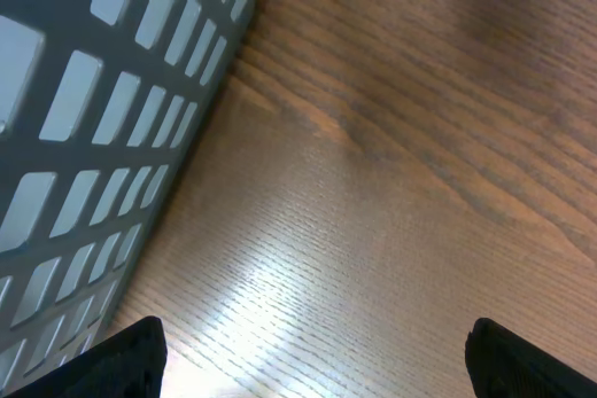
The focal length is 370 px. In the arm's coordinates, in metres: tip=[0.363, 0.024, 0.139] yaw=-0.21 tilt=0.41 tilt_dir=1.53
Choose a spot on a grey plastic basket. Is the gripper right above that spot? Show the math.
Grey plastic basket: at (48, 143)
Going straight down, the gripper lands at: (327, 247)
Error right in the image ~ -0.072 m
Error up in the image ~ 0.049 m
Image right, in the arm's axes = (cos(yaw), sin(yaw)) = (cos(-0.21), sin(-0.21)) = (0.978, -0.208)
Image up, in the arm's axes = (-sin(yaw), cos(yaw)) = (0.208, 0.978)
Move = error right * image right + error up * image up = -0.072 * (0.978, -0.208) + 0.049 * (0.208, 0.978) = (-0.060, 0.063) m
New position = tip + move = (0.363, 0.024) + (-0.060, 0.063) = (0.303, 0.087) m
Length of the move = sqrt((-0.060)**2 + 0.063**2) = 0.087 m
Lined up (within 0.02 m)? 0.087 >= 0.02, so no
